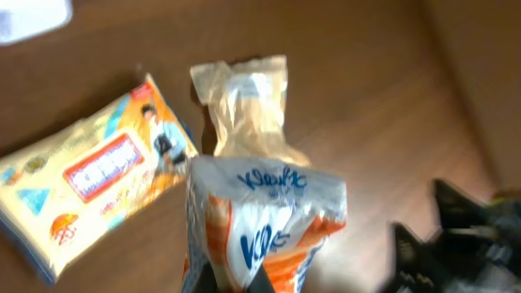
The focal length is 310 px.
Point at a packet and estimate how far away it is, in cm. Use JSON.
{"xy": [58, 192], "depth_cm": 31.7}
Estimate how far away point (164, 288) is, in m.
0.388
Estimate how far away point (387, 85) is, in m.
0.634
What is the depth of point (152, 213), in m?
0.391
